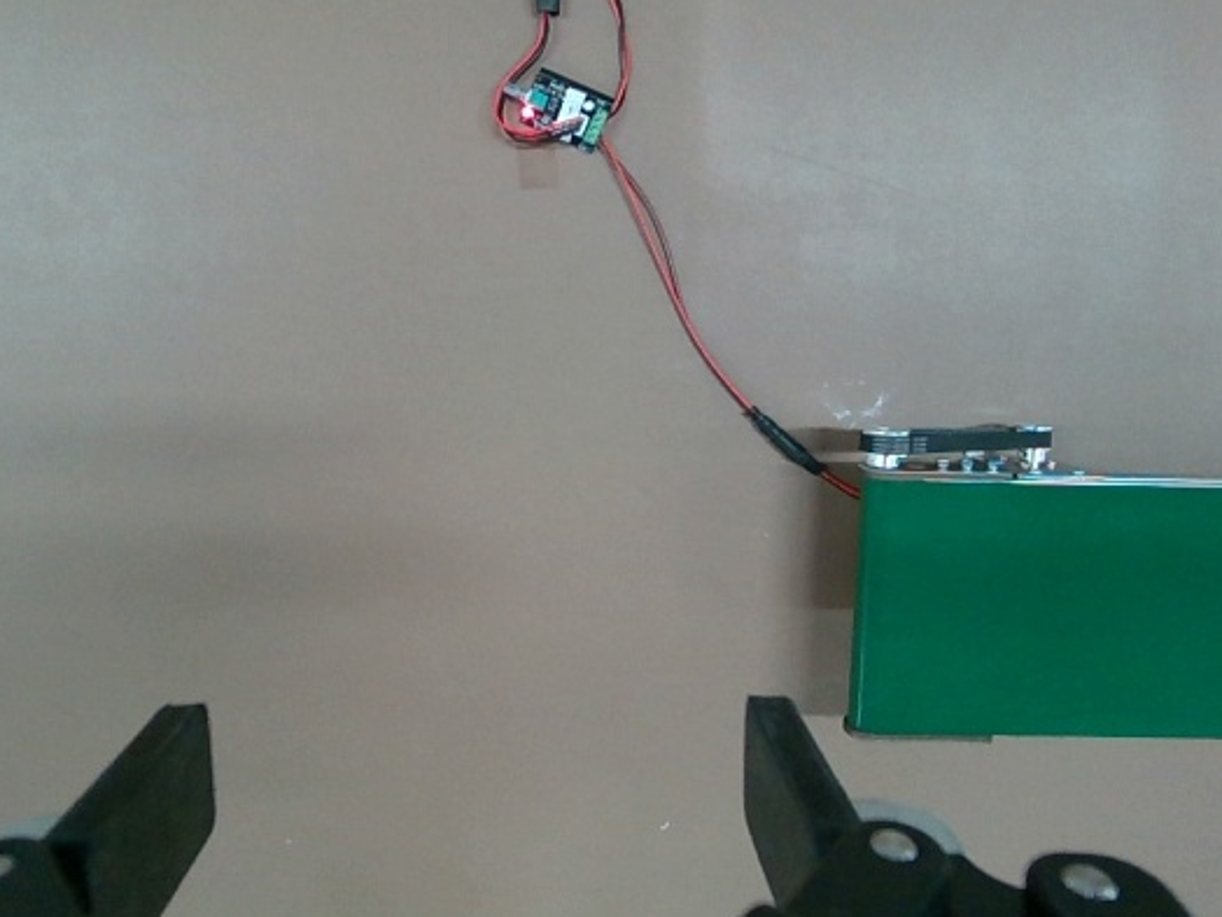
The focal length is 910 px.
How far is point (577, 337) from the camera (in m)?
0.565
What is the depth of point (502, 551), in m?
0.580
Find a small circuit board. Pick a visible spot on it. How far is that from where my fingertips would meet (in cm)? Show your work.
Where the fingertips would meet: pixel (484, 720), depth ≈ 16.4 cm
Small circuit board: pixel (558, 101), depth ≈ 53.9 cm
Ahead = object depth - fingertip depth = 53.9 - 16.4 = 37.5 cm
Right of the fingertips ≈ 2.1 cm
Down from the fingertips ≈ -22.8 cm
Total distance = √(ahead² + right² + down²) = √(37.5² + 2.1² + (-22.8)²) = 43.9 cm
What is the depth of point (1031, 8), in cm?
54.3
